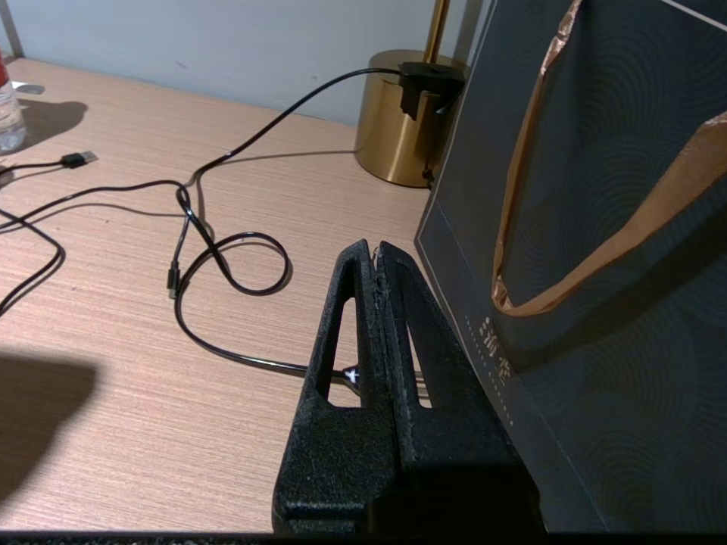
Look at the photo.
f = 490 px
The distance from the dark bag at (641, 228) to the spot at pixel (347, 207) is 13 in.
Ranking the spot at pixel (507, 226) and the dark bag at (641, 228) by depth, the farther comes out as the spot at pixel (507, 226).
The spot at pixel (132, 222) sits 16 in from the camera.
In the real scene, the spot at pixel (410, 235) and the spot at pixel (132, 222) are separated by 10 in, point to point.
